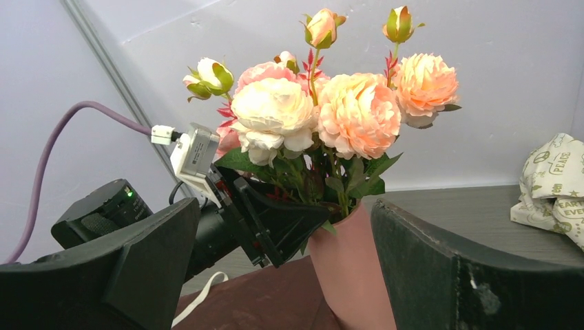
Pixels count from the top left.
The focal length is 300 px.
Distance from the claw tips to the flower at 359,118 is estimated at 11.5 cm.
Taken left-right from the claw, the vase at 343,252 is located 7.4 cm to the right.
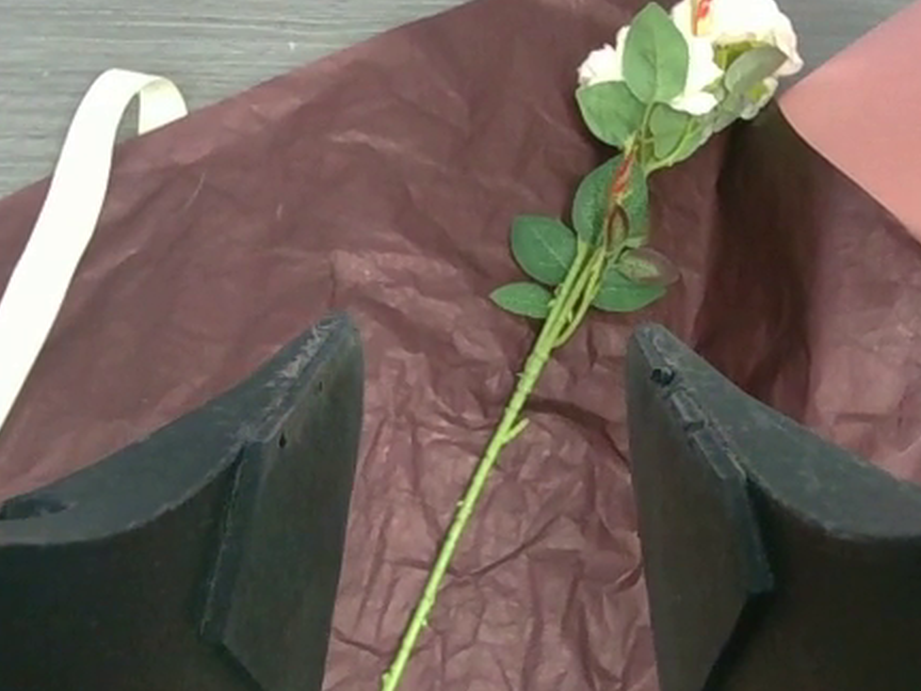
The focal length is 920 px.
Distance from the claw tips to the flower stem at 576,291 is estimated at 30.5 cm.
